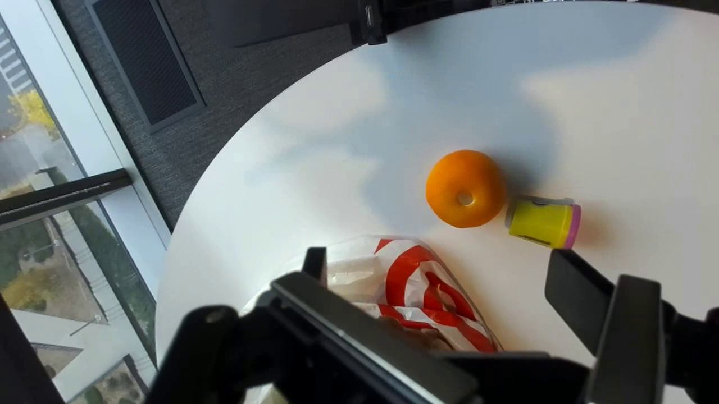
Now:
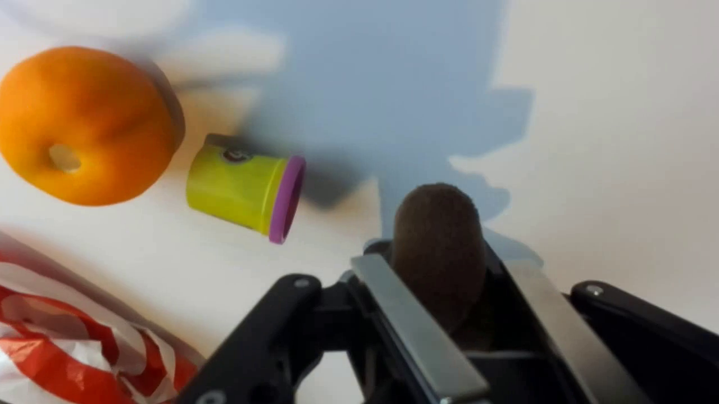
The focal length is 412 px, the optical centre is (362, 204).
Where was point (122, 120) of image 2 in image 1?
[491, 182]
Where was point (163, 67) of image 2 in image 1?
[501, 158]
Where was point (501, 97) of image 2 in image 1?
out of view
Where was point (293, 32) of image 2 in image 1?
[578, 137]
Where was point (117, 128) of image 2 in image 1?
[490, 185]
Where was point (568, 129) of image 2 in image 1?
out of view
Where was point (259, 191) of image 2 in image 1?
[562, 220]
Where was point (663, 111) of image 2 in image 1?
out of view
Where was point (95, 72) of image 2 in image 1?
[481, 159]
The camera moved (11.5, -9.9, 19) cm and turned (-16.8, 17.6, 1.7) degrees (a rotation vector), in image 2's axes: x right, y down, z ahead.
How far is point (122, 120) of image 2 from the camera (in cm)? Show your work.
Match in image 1: (491, 182)
Lens distortion: small
Corrected for the turn = (491, 182) rotated by (16.8, -17.6, -1.7) degrees = (361, 56)
Parallax in x = 361 - 122 = 239 px
Pixels from centre = 361 - 362 = -1 px
Depth = (focal length * move right - pixels from centre * move ahead) / parallax = (412 * 11.5 - (-1) * 19) / 239 = (4738 - (-19)) / 239 = 4757 / 239 = 19.9 cm
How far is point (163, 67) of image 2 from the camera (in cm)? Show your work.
Match in image 1: (501, 158)
Lens distortion: small
Corrected for the turn = (501, 158) rotated by (16.8, -17.6, -1.7) degrees = (371, 31)
Parallax in x = 371 - 163 = 208 px
Pixels from centre = 371 - 362 = 9 px
Depth = (focal length * move right - pixels from centre * move ahead) / parallax = (412 * 11.5 - 9 * 19) / 208 = (4738 - 171) / 208 = 4567 / 208 = 22.0 cm
